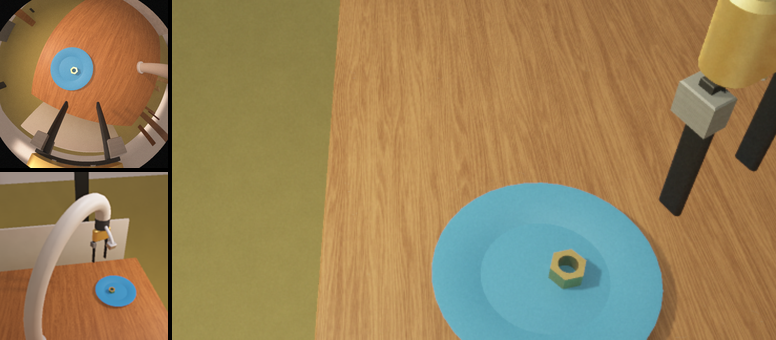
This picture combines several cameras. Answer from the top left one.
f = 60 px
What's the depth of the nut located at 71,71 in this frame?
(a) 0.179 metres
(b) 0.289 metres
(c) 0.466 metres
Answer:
b
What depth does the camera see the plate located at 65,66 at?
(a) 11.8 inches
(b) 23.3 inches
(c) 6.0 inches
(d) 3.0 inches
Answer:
a
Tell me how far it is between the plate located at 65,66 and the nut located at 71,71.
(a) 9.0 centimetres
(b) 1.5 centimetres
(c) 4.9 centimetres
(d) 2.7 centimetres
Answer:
c
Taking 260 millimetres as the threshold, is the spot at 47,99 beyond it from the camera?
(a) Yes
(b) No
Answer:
a
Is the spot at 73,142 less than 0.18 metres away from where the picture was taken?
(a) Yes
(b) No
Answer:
b
